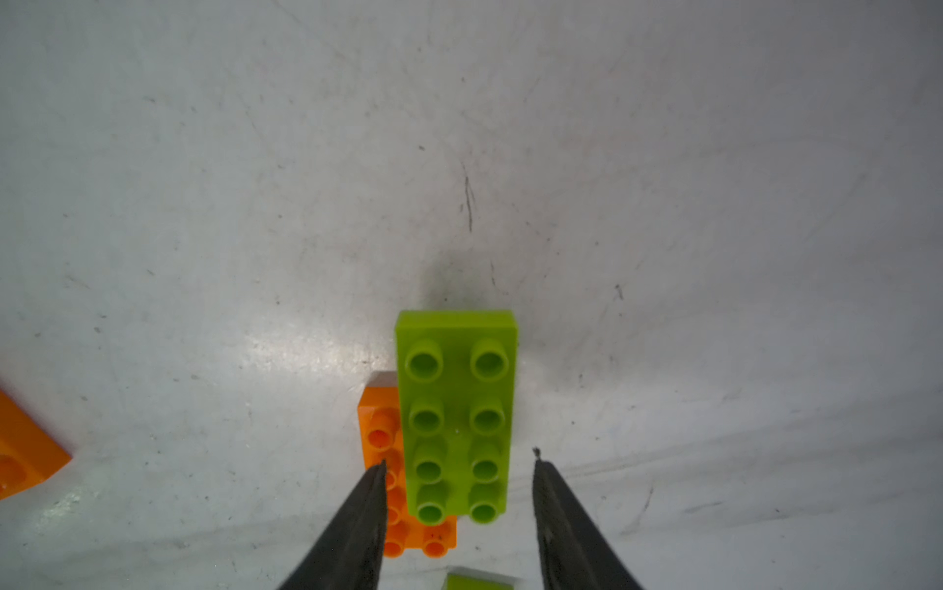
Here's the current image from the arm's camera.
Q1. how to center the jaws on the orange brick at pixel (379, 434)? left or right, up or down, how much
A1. Left by 3 cm / up by 0 cm.

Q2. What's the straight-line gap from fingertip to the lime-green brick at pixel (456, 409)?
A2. 2 cm.

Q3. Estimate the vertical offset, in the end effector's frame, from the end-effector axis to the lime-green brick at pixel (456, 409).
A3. Up by 2 cm.

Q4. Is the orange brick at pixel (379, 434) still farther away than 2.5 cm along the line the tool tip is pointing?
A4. No.

